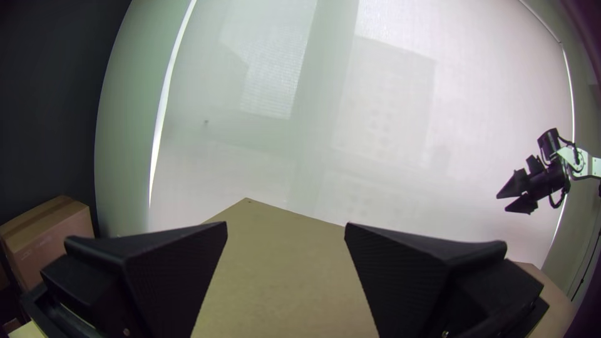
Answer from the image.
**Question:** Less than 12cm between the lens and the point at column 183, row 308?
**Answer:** yes

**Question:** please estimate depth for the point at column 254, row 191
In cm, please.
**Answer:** 61.8cm

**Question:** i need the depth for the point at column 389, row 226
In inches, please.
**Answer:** 21.3in

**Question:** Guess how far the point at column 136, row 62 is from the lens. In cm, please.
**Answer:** 70.3cm

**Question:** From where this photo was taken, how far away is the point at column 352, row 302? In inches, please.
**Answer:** 10.3in

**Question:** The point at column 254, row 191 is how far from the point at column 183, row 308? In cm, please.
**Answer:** 56.1cm

